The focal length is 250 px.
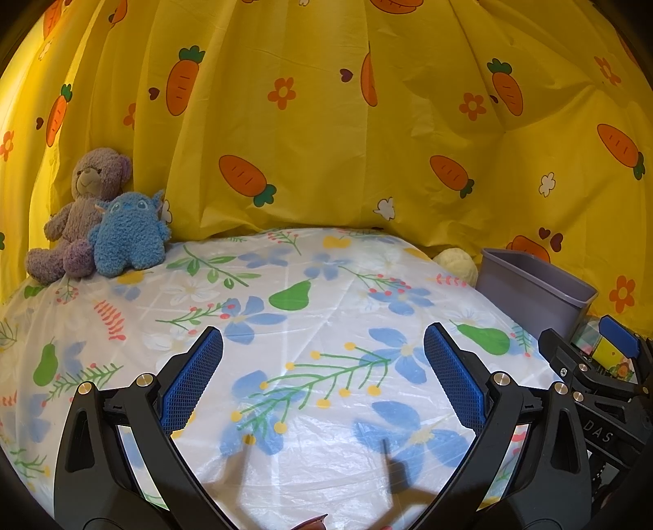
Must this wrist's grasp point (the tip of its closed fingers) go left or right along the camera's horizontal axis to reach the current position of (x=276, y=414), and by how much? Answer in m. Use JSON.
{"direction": "left", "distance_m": 0.040}

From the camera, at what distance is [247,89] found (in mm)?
463

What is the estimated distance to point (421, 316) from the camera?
1.074ft

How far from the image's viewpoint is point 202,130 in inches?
15.79

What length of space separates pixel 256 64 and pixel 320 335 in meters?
0.59

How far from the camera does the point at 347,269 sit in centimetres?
44.7

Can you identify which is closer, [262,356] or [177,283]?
[262,356]

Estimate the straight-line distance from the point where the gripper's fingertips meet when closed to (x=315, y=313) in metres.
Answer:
0.20

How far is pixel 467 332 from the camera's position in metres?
0.29

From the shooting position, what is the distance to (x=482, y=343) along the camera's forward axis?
0.27 m

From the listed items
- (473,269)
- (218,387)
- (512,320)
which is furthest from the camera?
(473,269)

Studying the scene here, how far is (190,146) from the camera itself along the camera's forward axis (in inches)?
16.13

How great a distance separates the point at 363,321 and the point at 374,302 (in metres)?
0.05

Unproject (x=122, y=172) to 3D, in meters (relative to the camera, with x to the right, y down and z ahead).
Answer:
(-0.526, -0.230, 0.462)

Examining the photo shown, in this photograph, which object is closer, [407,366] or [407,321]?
[407,366]

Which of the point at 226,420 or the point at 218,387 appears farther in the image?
the point at 218,387

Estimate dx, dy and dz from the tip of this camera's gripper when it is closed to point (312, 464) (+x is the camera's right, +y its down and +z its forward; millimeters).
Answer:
(-8, 120, 10)

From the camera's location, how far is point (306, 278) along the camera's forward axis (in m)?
0.42

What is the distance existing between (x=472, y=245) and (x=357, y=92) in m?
0.57

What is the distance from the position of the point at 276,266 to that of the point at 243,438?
0.33 metres

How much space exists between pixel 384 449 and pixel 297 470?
0.232ft

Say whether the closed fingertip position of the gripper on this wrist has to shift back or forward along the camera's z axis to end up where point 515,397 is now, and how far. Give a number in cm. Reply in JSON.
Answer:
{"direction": "back", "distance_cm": 8.1}

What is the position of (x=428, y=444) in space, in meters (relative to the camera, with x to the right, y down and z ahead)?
(0.088, 0.156, 0.151)

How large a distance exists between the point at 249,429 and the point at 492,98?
0.87 m

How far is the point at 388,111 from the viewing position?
0.51 metres

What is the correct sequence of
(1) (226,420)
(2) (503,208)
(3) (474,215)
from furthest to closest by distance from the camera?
1. (3) (474,215)
2. (2) (503,208)
3. (1) (226,420)

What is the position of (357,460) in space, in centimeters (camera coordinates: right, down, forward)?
(2.7, 15.5, 14.4)
